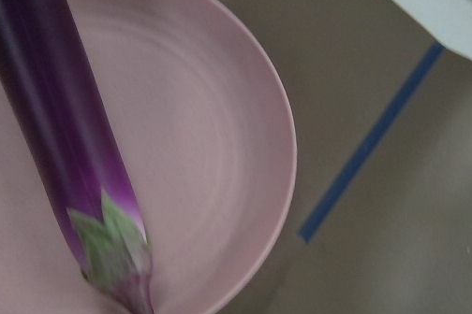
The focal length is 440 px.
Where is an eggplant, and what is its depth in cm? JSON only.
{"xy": [30, 34], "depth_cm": 19.9}
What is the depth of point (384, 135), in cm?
30.5
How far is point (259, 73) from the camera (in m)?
0.257
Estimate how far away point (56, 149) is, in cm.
20.2
